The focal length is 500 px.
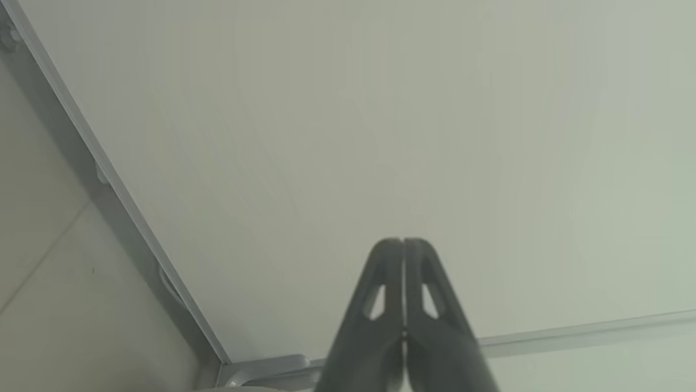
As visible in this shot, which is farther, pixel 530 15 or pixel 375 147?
pixel 375 147

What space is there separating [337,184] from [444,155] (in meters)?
0.163

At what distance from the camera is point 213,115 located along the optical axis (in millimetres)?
684

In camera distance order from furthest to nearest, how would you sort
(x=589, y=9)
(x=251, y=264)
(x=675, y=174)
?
(x=251, y=264)
(x=675, y=174)
(x=589, y=9)

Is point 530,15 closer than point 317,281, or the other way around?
point 530,15

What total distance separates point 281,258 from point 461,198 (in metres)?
0.318

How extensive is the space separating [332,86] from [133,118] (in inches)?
10.80

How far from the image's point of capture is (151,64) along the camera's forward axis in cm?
64.5

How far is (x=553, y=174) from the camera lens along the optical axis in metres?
0.683

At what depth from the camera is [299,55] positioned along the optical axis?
0.616 metres

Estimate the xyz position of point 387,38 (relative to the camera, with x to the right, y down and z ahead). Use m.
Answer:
(0.046, -0.188, 0.589)

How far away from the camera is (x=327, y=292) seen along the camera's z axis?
2.969ft

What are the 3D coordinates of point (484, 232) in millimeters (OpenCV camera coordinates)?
(213, 58, 762)

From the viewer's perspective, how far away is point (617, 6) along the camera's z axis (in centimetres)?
53.1

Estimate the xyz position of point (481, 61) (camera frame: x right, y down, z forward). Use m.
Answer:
(0.163, -0.165, 0.594)

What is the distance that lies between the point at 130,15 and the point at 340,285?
20.62 inches

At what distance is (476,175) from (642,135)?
0.231 meters

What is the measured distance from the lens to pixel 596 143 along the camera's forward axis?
2.112 feet

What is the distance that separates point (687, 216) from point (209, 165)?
0.715 metres

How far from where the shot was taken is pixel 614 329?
0.838 metres

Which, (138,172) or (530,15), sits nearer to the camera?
(530,15)

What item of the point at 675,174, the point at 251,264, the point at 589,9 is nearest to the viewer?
the point at 589,9

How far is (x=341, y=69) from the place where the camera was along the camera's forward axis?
2.041 ft
